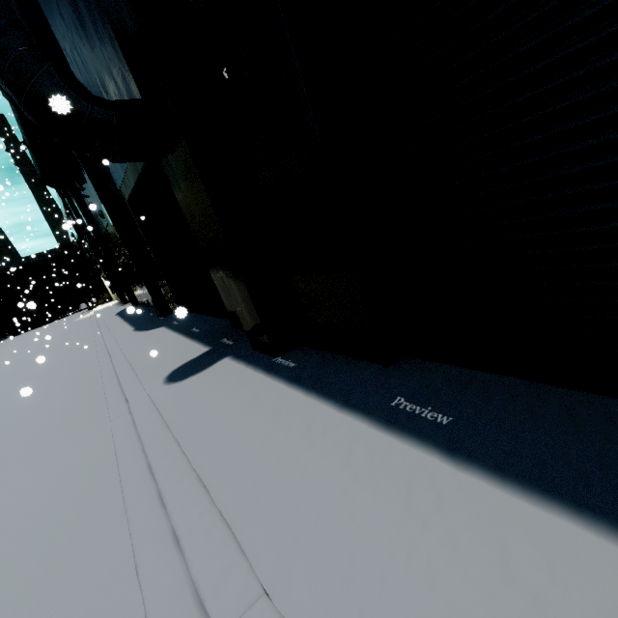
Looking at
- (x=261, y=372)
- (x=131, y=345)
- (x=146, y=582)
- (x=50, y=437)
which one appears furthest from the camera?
(x=131, y=345)

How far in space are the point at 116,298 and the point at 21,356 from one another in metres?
15.8

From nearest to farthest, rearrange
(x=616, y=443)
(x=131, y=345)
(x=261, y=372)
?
(x=616, y=443)
(x=261, y=372)
(x=131, y=345)

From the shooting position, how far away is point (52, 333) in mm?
26312

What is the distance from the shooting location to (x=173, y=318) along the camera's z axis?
40.7ft

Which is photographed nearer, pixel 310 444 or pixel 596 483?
pixel 596 483

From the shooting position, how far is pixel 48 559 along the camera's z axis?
3.23m

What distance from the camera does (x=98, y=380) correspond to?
8.69m

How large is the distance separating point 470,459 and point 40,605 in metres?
3.96

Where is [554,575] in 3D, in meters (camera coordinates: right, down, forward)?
(1.28, 1.39, 1.61)

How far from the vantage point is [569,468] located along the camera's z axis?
2.07 meters

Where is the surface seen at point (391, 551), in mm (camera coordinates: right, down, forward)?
(528, 1554, 1978)

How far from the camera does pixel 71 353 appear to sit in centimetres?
1416

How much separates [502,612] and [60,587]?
369 centimetres

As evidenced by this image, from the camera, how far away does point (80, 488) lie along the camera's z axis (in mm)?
4227

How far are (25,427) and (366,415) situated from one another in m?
8.39

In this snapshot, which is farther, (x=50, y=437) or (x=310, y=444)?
(x=50, y=437)

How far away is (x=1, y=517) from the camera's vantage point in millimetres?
4234

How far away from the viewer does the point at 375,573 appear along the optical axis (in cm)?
189

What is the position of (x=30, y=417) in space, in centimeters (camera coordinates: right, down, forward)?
(-698, 272, 774)

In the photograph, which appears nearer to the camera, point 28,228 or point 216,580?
point 216,580

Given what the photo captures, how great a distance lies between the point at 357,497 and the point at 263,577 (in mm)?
834

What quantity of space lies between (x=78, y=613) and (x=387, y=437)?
299 centimetres
